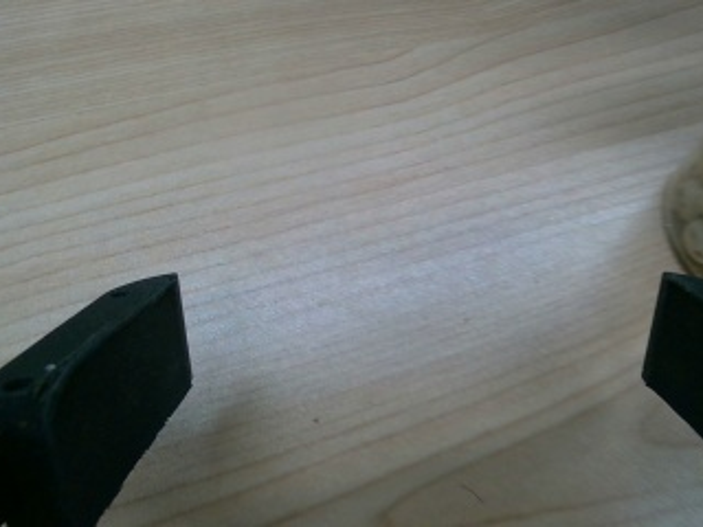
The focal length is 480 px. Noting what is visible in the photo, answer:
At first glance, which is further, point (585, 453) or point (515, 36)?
point (515, 36)

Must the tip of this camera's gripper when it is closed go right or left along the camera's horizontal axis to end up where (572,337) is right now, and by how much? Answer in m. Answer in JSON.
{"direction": "right", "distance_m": 0.049}

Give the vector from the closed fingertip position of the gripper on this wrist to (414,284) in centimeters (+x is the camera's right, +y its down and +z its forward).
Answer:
(0.5, -0.1, 3.0)

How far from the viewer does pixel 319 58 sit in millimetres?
192

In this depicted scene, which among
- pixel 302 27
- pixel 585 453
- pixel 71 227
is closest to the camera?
pixel 585 453

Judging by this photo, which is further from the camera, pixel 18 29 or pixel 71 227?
pixel 18 29

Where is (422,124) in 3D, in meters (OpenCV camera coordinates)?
(0.026, -0.051, 0.173)

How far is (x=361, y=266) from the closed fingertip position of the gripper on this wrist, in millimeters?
36

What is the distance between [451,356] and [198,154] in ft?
0.363

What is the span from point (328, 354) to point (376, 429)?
2.4cm

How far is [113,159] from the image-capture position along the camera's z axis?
0.563 feet

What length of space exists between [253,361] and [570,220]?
0.108 meters

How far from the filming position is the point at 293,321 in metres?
0.139

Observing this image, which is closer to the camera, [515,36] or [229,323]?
[229,323]

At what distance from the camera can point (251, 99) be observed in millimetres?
182

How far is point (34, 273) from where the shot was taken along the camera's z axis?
0.495ft

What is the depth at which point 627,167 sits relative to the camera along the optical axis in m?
0.160

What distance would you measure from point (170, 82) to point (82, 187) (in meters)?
0.054

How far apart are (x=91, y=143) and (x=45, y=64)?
53 millimetres

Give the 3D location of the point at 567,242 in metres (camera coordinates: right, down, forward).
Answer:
(0.068, -0.007, 0.148)

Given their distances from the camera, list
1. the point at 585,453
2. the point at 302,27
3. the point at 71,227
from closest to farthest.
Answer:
the point at 585,453
the point at 71,227
the point at 302,27

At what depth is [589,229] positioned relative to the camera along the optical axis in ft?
0.491

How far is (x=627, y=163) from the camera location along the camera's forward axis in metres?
0.161

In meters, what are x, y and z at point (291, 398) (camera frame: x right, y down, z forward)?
(-0.016, 0.036, 0.129)

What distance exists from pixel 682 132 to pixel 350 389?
15.0cm

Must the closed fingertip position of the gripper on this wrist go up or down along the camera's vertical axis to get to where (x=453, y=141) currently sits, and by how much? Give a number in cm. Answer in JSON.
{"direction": "up", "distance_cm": 5.1}

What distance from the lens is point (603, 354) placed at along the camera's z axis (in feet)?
0.430
